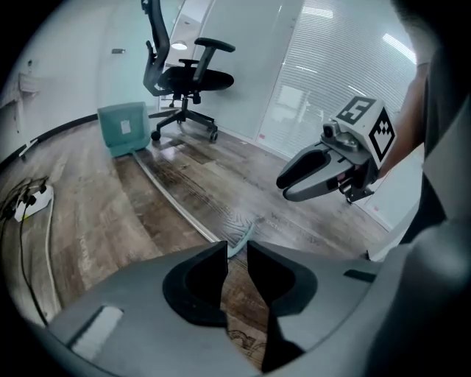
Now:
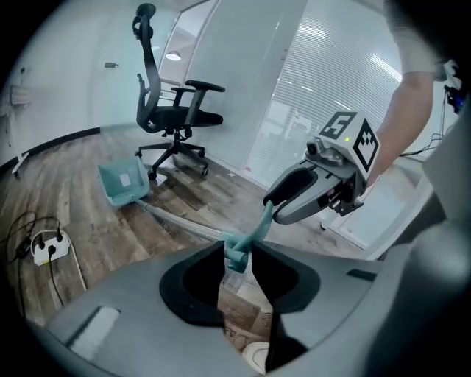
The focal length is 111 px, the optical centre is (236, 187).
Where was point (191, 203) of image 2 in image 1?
[196, 158]
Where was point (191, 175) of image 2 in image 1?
[199, 139]
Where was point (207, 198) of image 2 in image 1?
[216, 155]
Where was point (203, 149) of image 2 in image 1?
[213, 120]
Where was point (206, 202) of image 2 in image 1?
[214, 159]
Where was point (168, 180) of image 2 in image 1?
[172, 141]
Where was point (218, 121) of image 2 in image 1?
[229, 82]
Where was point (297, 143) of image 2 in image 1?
[315, 104]
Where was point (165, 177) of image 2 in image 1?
[169, 139]
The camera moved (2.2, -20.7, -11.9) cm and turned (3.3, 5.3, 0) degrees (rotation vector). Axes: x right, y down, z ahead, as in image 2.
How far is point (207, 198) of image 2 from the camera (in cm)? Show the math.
Same point in image 1: (216, 155)
Lens distortion: small
With the camera's turn undone = (216, 155) rotated by (-3.3, -5.3, 0) degrees = (206, 161)
Shift in y = 161 - 198 = -37 px
Pixels from centre = 161 - 187 = -26 px
Depth = (focal length * move down - pixels from centre * move ahead) / shift = (111 * (-20.7) - (-26) * (-11.9)) / (-37) = (-2297.7 - 309.4) / (-37) = -2607.1 / (-37) = 70.5 cm
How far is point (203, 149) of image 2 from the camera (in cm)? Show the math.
Same point in image 1: (213, 120)
Lens distortion: too large to triangulate
Estimated depth ~ 115.2 cm
